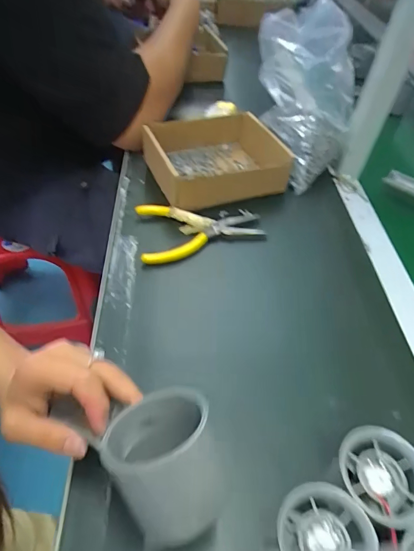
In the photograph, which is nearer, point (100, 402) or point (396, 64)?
point (100, 402)

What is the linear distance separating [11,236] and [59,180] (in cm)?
16.6

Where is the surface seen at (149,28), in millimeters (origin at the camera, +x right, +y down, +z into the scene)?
(-107, -465, 728)

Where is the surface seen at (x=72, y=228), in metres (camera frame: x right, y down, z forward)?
(-0.256, -0.089, 0.738)

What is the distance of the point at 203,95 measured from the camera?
0.730 metres

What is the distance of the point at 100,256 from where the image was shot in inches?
29.34

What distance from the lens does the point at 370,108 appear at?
0.460 meters

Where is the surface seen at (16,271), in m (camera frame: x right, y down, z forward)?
(-0.734, -0.017, 1.494)

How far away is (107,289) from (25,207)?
1.434 feet

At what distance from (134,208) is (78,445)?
0.293 m

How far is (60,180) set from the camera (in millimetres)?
687

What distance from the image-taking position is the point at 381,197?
0.541 metres

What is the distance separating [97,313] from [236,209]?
0.213 m

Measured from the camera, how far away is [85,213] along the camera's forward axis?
0.713 m

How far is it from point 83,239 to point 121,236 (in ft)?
1.058

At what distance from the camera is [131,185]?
517mm

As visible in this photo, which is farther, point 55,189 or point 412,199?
point 55,189

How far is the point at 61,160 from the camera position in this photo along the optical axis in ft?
2.170

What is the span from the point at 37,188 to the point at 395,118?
2.286 ft

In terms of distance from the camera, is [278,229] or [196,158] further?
[196,158]

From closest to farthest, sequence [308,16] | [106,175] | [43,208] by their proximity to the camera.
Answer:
[308,16] < [106,175] < [43,208]

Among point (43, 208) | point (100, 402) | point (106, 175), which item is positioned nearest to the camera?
point (100, 402)

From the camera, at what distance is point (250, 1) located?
2.681 feet
